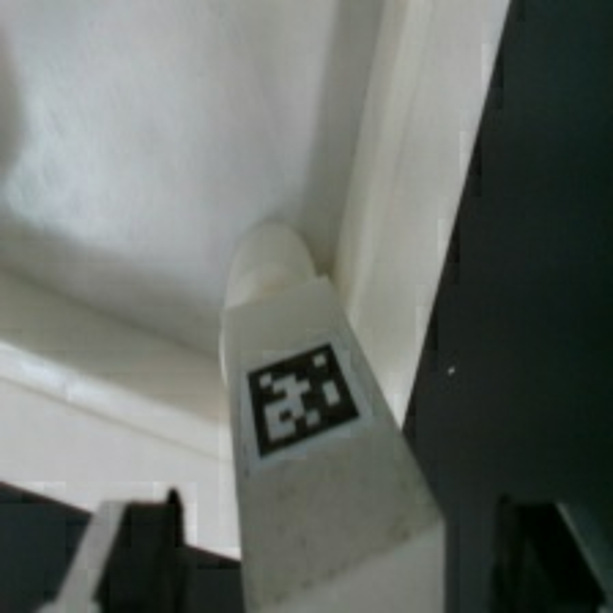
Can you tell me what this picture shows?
A pale, squared-off piece with a black-and-white square marker and a rounded end sits at the inside corner of a white, raised-edge part on a dark surface, with dark gripper fingers at the bottom edge.

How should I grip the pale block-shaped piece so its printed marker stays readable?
By the sides, leaving the marker uncovered.

When you look at this photo, can you tell me which of the two, the surface at x=420, y=58 or the leg at x=307, y=411, is positioned farther away from the camera that took it?
the surface at x=420, y=58

Which is farther away in this picture, the surface at x=253, y=477 or the surface at x=135, y=277?
the surface at x=135, y=277

Between the surface at x=220, y=165 and the surface at x=502, y=316, how much farther out is the latter?
26 millimetres

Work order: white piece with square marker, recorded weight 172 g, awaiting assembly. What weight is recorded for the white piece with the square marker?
The recorded weight is 172 g.

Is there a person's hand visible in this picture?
No, there is no hand in view.

